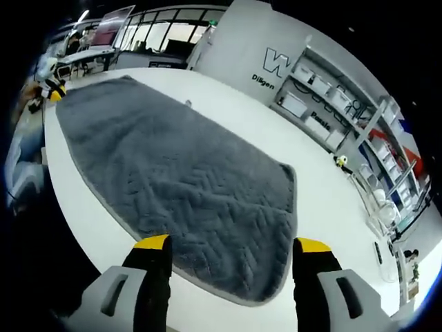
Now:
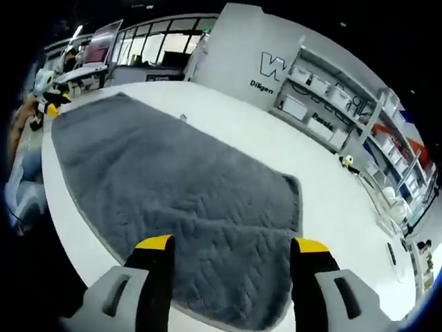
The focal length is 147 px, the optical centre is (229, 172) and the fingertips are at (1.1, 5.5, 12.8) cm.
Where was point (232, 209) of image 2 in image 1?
[234, 187]
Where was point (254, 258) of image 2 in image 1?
[254, 231]
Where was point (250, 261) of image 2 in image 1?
[251, 233]
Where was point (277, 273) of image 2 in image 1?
[274, 247]
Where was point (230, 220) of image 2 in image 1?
[232, 196]
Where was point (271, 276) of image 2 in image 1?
[269, 249]
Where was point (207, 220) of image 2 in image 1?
[212, 194]
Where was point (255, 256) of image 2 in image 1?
[256, 230]
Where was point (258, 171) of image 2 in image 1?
[258, 157]
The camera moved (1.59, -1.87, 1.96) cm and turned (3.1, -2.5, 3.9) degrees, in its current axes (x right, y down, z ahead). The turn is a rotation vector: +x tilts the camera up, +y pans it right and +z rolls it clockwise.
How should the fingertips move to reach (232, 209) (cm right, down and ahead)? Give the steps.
Match in image 1: (234, 187)
Lens distortion: too large to triangulate
Estimated depth ~ 20.9 cm
Right of the camera = (x - centre x) * depth / focal length = (232 - 229) * 20.9 / 147 = 0.4 cm
Down from the camera = (y - centre y) * depth / focal length = (209 - 172) * 20.9 / 147 = 5.3 cm
From the fingertips = (right, down, depth) - fingertips = (0.4, 5.3, 20.9) - (1.1, 5.5, 12.8) = (-0.7, -0.2, 8.1) cm
Between the fingers? no
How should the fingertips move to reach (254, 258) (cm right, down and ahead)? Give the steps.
Match in image 1: (254, 231)
Lens distortion: too large to triangulate
Estimated depth ~ 15.3 cm
Right of the camera ~ 3.0 cm
Down from the camera ~ 10.4 cm
From the fingertips = (right, down, depth) - fingertips = (3.0, 10.4, 15.3) - (1.1, 5.5, 12.8) = (1.9, 4.9, 2.5) cm
Between the fingers? no
